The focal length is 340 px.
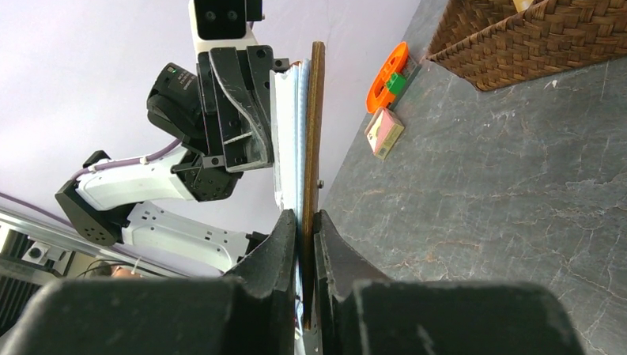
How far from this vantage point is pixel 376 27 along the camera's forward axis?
32.90 inches

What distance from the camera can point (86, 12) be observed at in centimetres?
73.2

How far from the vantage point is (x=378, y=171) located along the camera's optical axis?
0.59 m

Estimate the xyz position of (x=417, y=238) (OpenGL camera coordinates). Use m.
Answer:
(0.120, -0.071, -0.397)

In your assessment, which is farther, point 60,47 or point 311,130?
point 60,47

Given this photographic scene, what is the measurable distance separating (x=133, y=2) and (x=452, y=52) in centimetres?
71.7

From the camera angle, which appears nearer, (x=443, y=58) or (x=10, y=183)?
(x=443, y=58)

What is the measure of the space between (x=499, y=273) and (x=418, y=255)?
114 mm

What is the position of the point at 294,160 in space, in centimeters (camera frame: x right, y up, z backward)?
(-0.7, 0.6, -12.0)

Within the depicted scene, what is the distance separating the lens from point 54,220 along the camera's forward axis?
0.80m

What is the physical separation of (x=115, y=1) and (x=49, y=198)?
0.48 meters

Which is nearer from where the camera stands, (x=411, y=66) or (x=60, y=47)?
(x=411, y=66)

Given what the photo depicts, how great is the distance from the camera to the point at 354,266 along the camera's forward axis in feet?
0.28

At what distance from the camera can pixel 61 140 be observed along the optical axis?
0.78 meters

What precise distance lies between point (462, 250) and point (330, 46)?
648 mm

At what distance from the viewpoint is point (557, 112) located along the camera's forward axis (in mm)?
283

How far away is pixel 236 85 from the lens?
259 mm

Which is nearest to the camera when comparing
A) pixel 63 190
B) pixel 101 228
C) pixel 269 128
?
pixel 269 128

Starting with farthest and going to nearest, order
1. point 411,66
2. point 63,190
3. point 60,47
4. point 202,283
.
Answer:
point 60,47, point 411,66, point 63,190, point 202,283

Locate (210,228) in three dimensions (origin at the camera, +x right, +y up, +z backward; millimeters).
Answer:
(-171, -84, -568)

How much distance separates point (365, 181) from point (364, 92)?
0.33 meters

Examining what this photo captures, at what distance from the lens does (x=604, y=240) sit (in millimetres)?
210

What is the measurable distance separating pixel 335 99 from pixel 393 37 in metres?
0.21
